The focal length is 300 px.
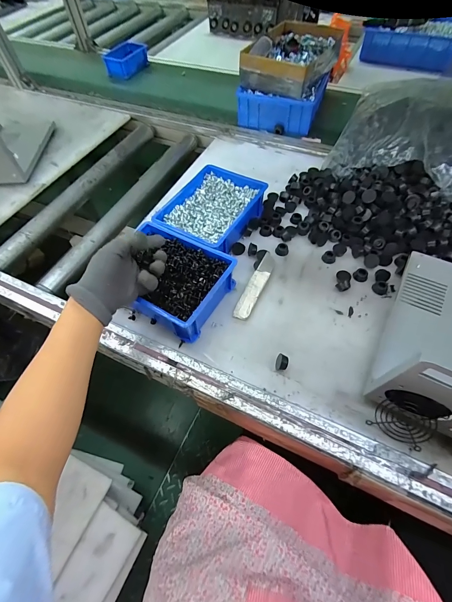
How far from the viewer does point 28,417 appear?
1.000ft

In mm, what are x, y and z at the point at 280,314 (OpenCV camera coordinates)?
(90, 22, 495)

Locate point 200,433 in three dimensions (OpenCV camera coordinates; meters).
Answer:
(-0.093, 0.476, 1.068)

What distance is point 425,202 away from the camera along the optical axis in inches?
21.69

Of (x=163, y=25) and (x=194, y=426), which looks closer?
(x=194, y=426)

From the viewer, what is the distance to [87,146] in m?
0.807

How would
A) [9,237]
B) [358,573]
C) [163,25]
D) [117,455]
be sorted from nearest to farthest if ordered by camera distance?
[358,573] < [9,237] < [117,455] < [163,25]

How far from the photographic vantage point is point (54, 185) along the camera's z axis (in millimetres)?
742

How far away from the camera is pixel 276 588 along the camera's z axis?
0.359 metres

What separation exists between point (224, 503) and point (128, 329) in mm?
295

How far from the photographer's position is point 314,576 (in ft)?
1.194

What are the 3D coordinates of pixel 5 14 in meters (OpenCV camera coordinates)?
(-1.086, -1.416, 1.471)

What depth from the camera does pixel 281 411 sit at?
0.410 meters

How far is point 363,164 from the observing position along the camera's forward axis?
1.995ft

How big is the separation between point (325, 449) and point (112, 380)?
83.5 centimetres

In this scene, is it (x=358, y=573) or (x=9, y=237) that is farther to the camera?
(x=9, y=237)

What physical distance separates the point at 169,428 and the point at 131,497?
11.08 inches

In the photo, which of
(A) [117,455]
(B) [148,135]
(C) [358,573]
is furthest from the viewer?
(A) [117,455]

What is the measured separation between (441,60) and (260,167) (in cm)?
68.8

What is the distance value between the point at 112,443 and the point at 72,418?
77.3 cm

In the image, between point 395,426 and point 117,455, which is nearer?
point 395,426

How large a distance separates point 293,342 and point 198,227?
27.0cm

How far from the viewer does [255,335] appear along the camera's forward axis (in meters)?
0.477
